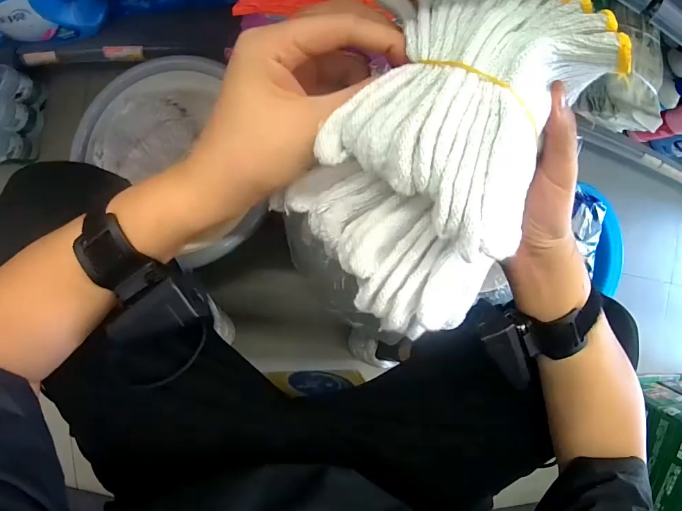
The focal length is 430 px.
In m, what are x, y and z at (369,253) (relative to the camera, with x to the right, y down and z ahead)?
(0.014, -0.001, 0.206)

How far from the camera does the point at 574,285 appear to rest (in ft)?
0.920

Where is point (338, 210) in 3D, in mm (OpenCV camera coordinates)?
(-1, -24, 231)

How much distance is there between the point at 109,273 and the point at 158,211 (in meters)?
0.053

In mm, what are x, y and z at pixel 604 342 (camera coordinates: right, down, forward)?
(216, 66, 293)

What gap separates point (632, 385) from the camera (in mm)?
300

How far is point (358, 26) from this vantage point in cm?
19.1

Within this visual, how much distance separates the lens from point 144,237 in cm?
22.6

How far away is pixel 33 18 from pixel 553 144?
692mm

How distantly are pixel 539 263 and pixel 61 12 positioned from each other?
72.8 cm

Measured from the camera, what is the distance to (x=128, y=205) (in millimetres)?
224

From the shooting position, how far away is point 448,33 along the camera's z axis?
181 mm

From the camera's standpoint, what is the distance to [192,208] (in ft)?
0.734

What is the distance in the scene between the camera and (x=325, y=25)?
18.8 centimetres

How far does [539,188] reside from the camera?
0.808 feet
